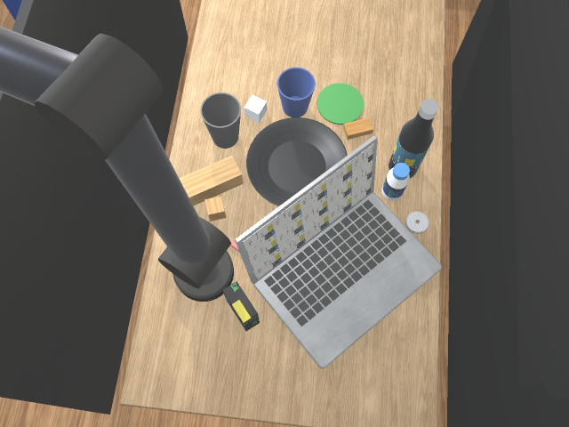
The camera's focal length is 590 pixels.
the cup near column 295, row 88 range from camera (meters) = 1.2
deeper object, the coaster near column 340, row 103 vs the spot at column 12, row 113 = coaster near column 340, row 103
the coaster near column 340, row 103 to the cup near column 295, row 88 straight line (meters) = 0.1
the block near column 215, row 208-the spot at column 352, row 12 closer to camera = block near column 215, row 208
